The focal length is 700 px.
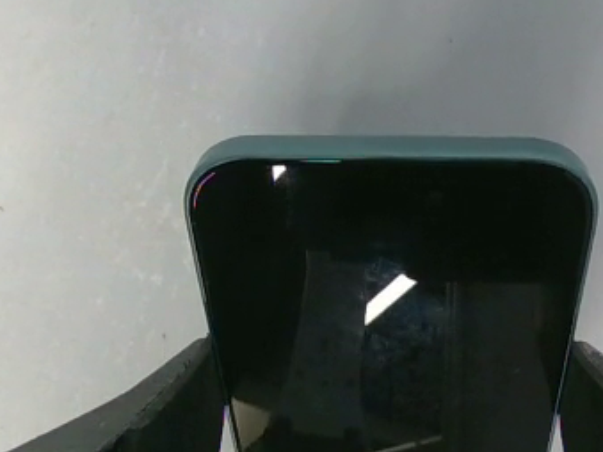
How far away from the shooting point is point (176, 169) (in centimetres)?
17.5

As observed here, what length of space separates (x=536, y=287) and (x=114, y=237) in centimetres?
10.6

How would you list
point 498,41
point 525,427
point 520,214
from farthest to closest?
point 498,41 → point 525,427 → point 520,214

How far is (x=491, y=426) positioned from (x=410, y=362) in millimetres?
24

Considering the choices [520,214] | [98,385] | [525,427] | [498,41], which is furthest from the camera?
[98,385]

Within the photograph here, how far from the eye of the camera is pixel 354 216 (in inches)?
4.73

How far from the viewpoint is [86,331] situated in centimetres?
18.8

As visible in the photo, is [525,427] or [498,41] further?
[498,41]

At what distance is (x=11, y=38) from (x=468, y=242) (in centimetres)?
11.7

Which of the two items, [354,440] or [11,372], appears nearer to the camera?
[354,440]

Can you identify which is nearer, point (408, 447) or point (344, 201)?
point (344, 201)

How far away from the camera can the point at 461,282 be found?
0.123m

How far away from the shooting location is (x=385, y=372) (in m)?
0.134

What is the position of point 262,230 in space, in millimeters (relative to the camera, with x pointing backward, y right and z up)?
(-124, -6, -1)

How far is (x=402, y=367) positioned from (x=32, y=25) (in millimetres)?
114

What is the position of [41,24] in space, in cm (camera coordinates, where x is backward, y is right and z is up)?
(-17.0, -5.8, 4.5)

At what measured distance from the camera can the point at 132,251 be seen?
7.13 inches

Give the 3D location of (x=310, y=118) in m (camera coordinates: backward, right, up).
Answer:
(-0.168, 0.003, 0.025)

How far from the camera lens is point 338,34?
6.42 inches

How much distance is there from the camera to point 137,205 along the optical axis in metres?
0.178

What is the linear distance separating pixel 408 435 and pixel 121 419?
6.3cm

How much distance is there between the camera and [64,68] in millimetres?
172
